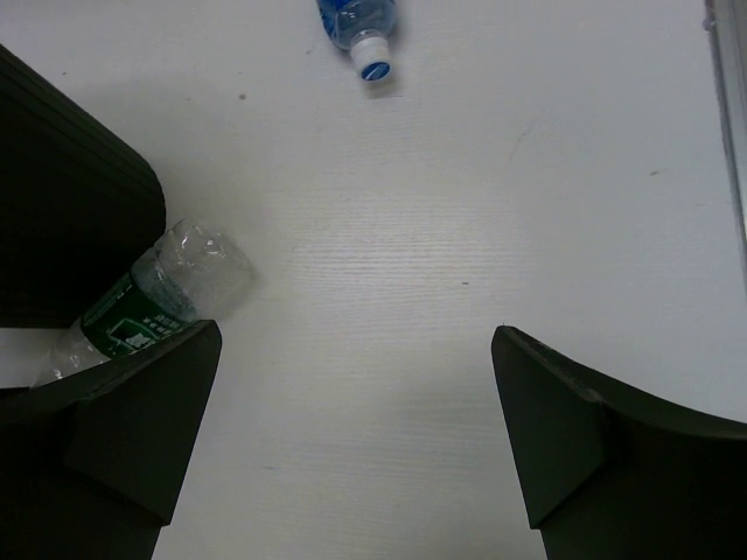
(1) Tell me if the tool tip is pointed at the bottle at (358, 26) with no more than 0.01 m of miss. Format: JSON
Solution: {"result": false}
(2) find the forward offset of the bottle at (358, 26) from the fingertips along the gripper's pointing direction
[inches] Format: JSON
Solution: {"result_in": 12.3}
